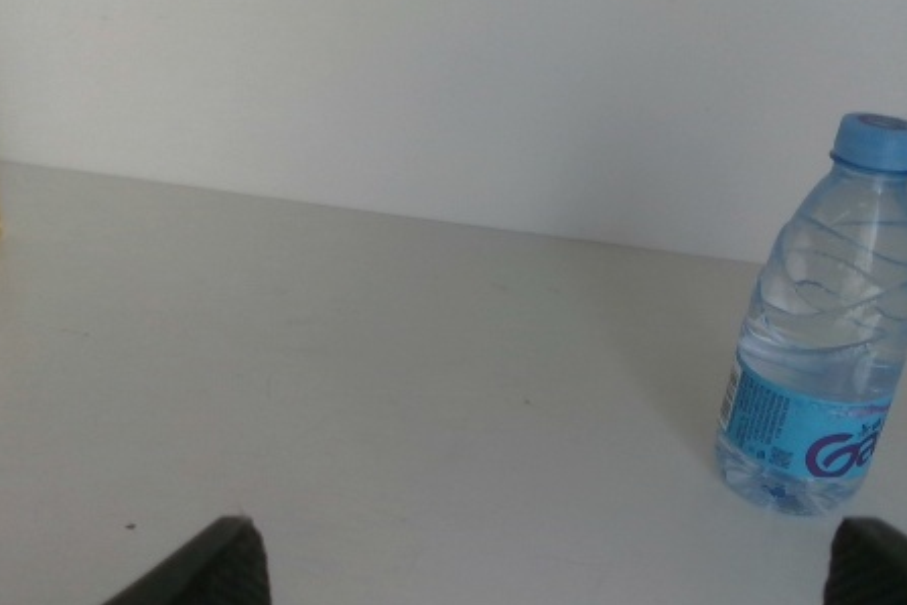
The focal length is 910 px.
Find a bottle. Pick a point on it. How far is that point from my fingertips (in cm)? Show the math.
Where the fingertips would meet: pixel (546, 585), depth ~ 11.9 cm
Bottle: pixel (834, 295), depth ~ 34.4 cm
Forward = object depth - fingertip depth = 34.4 - 11.9 = 22.5 cm
Right of the fingertips ~ 12.2 cm
Down from the fingertips ~ -4.8 cm
Straight-line distance = sqrt(forward**2 + right**2 + down**2) = sqrt(22.5**2 + 12.2**2 + (-4.8)**2) = 26.0 cm
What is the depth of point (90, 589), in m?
0.317
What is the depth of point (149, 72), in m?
0.623
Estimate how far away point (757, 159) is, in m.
0.604
